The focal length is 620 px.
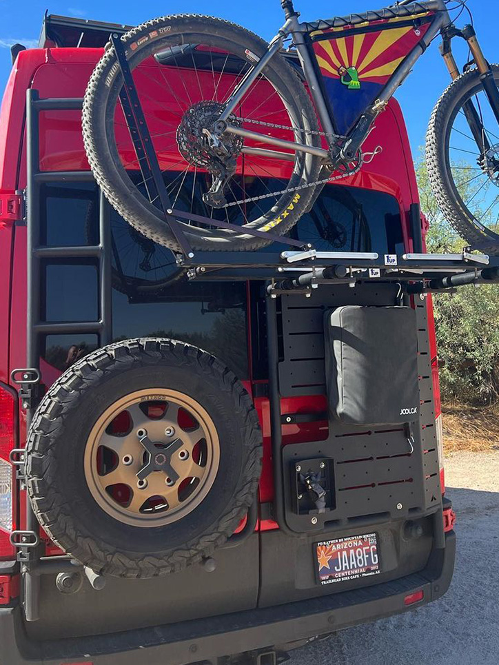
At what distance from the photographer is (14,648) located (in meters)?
2.42

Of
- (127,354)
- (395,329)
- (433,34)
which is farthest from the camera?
(433,34)

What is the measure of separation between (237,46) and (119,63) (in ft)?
2.11

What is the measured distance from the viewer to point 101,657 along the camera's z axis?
2.47 metres

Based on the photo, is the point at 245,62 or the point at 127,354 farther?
the point at 245,62

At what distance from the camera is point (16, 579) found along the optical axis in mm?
2486

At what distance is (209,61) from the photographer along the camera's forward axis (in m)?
3.05

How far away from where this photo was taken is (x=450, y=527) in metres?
3.30

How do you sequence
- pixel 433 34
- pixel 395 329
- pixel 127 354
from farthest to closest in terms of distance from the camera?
1. pixel 433 34
2. pixel 395 329
3. pixel 127 354

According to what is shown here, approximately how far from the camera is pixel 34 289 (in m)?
2.51

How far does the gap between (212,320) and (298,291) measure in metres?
0.42

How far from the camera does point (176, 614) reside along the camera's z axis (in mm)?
2689

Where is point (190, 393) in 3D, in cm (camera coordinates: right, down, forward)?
(-22, 23, 239)

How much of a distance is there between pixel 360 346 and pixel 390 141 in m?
1.34

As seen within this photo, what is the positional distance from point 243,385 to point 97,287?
2.55 feet

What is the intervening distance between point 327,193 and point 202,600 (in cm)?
204

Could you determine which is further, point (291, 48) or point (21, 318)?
point (291, 48)

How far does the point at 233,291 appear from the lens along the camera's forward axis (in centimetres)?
288

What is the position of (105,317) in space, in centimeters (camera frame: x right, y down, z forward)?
(-59, -6, 257)

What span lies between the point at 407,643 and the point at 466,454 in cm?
507

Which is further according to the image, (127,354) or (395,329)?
(395,329)

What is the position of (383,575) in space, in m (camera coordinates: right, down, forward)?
(0.66, 1.18, 3.07)

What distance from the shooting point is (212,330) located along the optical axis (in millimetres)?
2831
